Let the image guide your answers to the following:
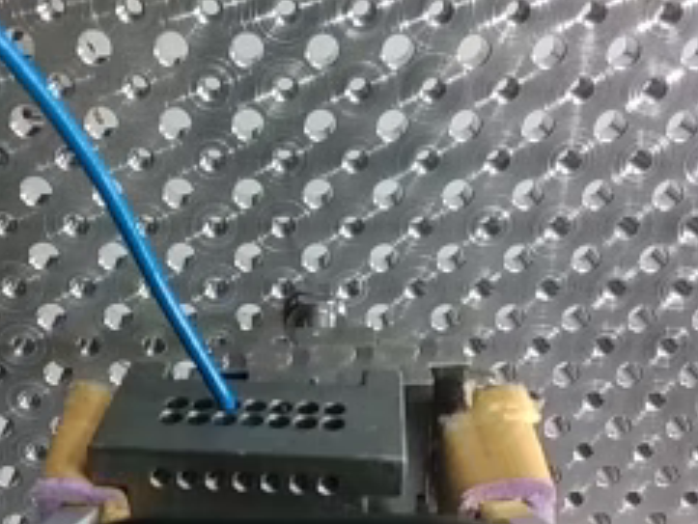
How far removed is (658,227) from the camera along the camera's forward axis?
0.267m

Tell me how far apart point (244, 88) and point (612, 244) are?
0.390ft

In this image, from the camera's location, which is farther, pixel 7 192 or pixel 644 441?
pixel 644 441

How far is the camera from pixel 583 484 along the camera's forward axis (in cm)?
30.4

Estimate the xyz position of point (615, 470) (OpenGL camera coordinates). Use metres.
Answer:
(0.091, -0.071, -0.304)

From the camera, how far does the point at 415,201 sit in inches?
10.05

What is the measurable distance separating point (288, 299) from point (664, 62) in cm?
12.4

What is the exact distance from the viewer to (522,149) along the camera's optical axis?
25.2 centimetres

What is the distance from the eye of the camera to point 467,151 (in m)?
0.251

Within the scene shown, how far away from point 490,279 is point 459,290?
0.40 inches

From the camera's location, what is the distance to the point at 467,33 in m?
0.237

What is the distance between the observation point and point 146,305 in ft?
0.858

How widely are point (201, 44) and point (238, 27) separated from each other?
0.011m

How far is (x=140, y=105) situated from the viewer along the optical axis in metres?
0.236

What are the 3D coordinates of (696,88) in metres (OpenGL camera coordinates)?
(0.095, 0.048, -0.250)

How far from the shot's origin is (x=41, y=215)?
24.6 cm

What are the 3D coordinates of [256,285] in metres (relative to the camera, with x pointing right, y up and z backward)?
(-0.028, -0.007, -0.262)

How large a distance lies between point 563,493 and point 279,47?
0.592 ft

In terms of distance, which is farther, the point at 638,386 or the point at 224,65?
the point at 638,386

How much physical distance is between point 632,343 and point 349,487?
189 mm
